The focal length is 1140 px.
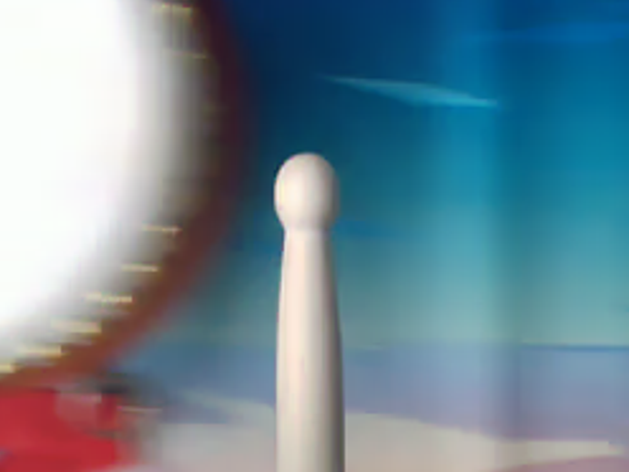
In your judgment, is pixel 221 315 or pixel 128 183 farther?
pixel 221 315

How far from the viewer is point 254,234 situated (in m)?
0.438

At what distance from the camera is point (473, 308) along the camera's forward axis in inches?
17.16

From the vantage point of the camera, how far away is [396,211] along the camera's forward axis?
1.431ft

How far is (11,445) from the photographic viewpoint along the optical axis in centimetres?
42.9

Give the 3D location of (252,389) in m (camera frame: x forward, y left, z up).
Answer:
(0.439, 0.024, -0.059)

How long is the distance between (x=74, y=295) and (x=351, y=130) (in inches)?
5.86

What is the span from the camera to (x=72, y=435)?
429 millimetres

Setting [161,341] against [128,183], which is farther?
[161,341]

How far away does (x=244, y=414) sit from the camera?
0.439 metres

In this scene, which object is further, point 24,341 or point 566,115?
point 566,115

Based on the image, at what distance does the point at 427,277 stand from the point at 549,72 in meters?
0.091

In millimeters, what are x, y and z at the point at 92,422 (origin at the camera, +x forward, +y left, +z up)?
(429, 83, -70)

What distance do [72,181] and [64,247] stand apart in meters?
0.019

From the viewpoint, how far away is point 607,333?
43.5 centimetres

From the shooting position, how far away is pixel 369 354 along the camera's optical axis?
437 mm

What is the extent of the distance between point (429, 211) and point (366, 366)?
6.4 centimetres

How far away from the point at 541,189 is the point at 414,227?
5.0 centimetres

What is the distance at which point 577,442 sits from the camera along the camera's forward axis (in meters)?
0.436

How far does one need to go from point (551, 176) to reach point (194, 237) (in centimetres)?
15.0

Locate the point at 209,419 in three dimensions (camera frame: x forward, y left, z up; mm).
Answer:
(439, 40, -71)
